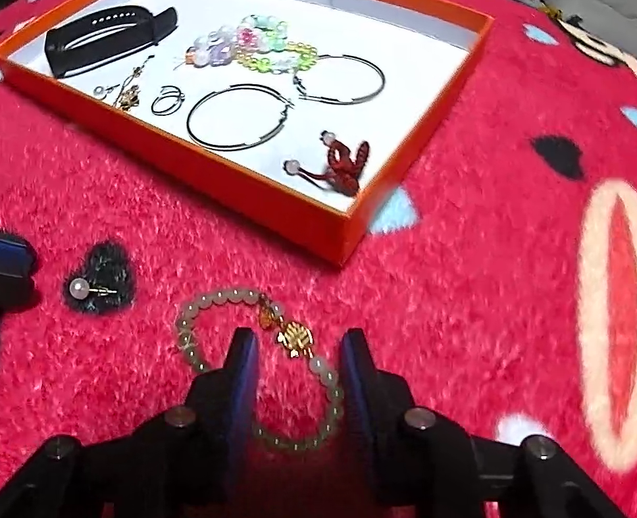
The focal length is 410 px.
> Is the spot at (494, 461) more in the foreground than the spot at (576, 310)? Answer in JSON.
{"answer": true}
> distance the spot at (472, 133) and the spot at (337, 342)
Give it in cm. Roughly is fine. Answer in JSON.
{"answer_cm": 13}
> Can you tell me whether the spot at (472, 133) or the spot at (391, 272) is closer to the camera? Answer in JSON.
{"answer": "spot at (391, 272)"}
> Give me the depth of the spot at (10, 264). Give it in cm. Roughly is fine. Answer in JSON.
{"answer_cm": 12}
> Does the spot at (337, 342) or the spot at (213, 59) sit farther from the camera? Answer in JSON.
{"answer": "spot at (213, 59)"}
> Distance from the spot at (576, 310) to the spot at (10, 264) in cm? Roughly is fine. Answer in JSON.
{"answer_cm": 22}
